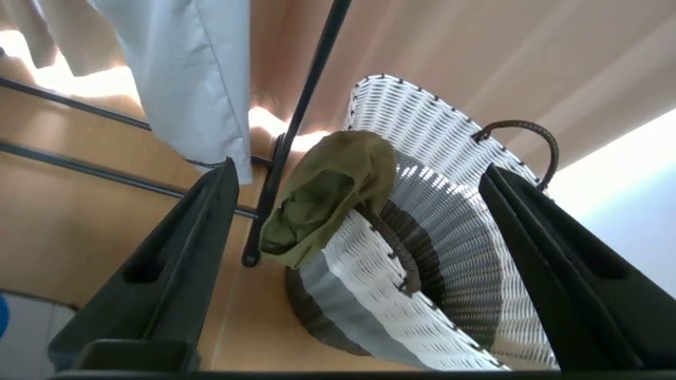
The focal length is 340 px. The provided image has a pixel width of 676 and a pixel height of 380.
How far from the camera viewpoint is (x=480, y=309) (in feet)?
2.211

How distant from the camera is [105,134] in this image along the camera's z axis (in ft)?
2.739

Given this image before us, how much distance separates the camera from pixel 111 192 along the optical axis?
791 millimetres

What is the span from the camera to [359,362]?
0.847 meters

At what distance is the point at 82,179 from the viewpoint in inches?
30.71

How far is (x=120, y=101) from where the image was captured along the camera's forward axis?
875mm

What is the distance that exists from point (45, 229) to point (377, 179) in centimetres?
74.0

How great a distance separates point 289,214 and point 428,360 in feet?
1.045

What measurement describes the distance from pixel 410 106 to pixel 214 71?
1.280 ft

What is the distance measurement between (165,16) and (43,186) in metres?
0.626

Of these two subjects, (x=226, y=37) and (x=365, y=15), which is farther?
(x=365, y=15)

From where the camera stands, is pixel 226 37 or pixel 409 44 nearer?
pixel 226 37

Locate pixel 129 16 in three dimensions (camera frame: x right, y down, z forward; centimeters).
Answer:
(-24.1, -20.4, 39.6)

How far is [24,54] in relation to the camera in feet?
2.714

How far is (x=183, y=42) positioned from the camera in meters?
0.398

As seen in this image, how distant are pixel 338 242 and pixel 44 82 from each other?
85.4 centimetres

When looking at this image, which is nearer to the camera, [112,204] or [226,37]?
[226,37]

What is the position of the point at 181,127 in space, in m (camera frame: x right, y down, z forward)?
(-0.245, -0.100, 0.540)

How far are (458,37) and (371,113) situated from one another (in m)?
0.298

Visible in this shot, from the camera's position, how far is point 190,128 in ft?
1.764

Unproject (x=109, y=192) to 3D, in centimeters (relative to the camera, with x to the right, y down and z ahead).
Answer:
(-52.5, 0.5, 78.9)
